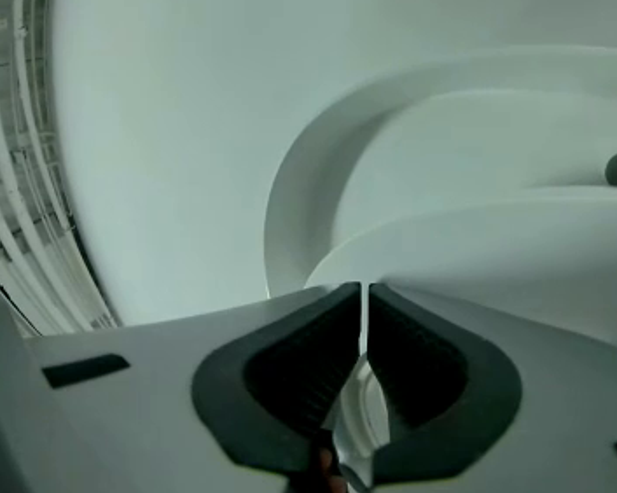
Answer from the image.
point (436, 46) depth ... 0.097 metres
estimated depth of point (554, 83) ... 0.071 metres
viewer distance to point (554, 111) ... 0.078 metres
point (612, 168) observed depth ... 0.068 metres
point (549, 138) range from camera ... 0.085 metres
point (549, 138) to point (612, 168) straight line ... 0.035 metres
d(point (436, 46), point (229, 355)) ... 0.155 metres
